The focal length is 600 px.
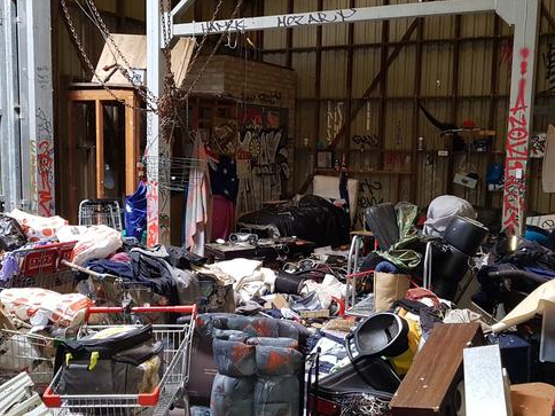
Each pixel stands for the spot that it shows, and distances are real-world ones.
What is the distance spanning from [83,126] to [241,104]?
3058 mm

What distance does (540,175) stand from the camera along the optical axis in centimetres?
1171

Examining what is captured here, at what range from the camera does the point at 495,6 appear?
251 inches

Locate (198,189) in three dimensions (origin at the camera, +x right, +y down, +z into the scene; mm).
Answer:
(-1171, -273, 8973)

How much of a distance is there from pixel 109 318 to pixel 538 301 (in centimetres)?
294

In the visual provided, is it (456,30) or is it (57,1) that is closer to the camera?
(57,1)

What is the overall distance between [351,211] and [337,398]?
931 centimetres

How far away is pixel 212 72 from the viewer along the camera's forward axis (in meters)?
10.7

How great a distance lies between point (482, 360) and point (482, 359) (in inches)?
0.4

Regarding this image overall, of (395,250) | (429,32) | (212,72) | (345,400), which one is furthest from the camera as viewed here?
(429,32)

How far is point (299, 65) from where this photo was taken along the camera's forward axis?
14336mm

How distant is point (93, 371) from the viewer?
278 centimetres

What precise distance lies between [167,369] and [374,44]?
37.8ft

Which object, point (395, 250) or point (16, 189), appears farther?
point (16, 189)

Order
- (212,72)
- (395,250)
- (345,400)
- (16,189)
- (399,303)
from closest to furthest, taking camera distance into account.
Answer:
1. (345,400)
2. (399,303)
3. (395,250)
4. (16,189)
5. (212,72)

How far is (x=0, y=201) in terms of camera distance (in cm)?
797

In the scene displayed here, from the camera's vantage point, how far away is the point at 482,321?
15.0 feet

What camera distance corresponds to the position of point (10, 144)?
7.97 meters

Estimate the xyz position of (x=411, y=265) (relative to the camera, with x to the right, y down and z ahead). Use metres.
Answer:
(1.18, 0.51, 5.35)

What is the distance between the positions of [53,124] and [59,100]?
0.93 meters

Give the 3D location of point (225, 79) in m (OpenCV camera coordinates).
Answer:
(-0.92, -2.26, 10.62)

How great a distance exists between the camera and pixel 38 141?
26.7 feet
